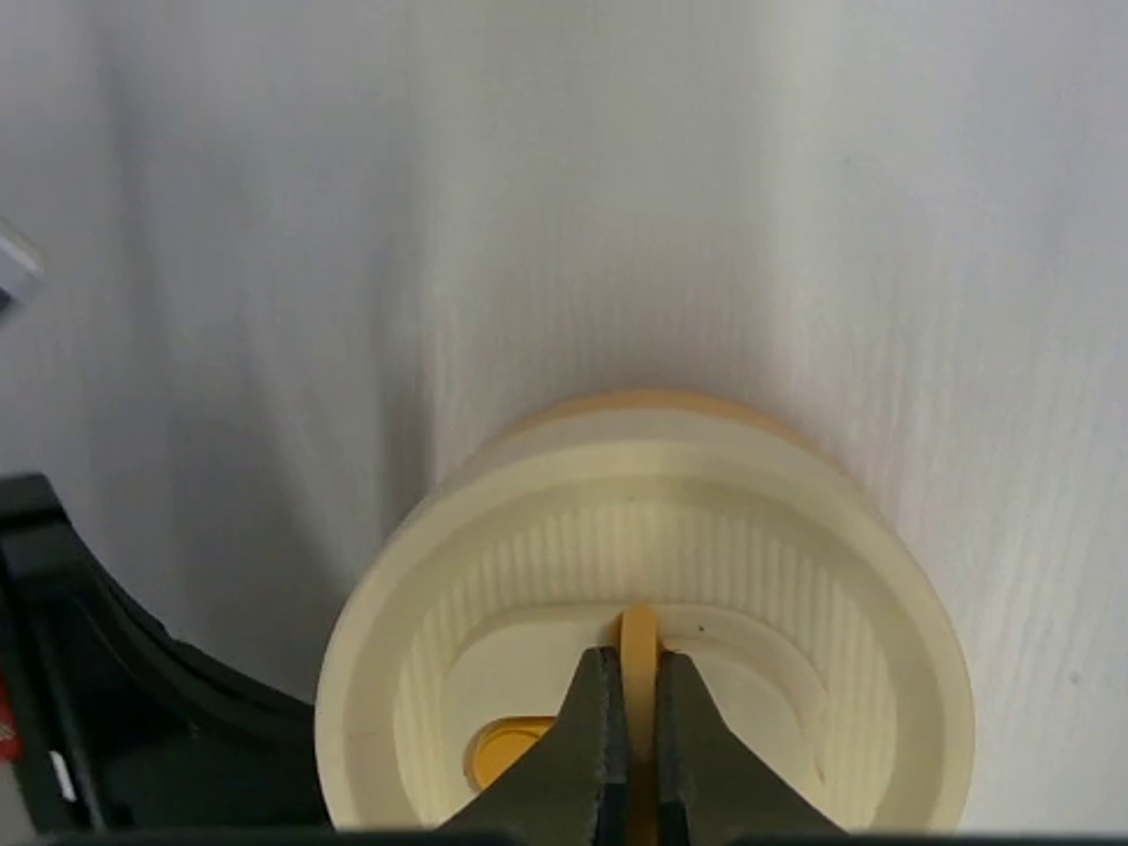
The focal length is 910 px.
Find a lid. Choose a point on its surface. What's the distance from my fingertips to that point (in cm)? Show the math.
Where the fingertips would meet: at (644, 675), depth ≈ 14.9 cm
Lid: at (832, 617), depth ≈ 14.9 cm
Ahead = object depth - fingertip depth = 14.9 - 14.9 = 0.0 cm
Right of the fingertips ≈ 3.1 cm
Down from the fingertips ≈ -0.9 cm
Straight-line distance = √(ahead² + right² + down²) = √(0.0² + 3.1² + (-0.9)²) = 3.2 cm
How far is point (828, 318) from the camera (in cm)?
19.6
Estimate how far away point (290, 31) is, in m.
0.179
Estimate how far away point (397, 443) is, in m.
0.206
